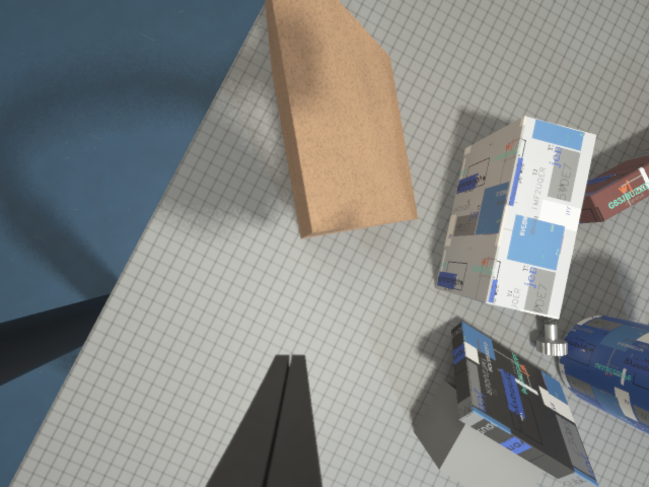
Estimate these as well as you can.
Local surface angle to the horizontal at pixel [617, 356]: 90°
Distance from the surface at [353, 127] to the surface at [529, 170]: 102 mm
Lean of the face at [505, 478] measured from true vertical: 90°
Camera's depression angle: 84°
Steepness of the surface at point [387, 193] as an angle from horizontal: 55°
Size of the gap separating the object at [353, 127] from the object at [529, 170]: 23 mm
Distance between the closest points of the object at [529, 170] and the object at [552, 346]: 35 mm
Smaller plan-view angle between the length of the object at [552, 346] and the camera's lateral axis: 88°
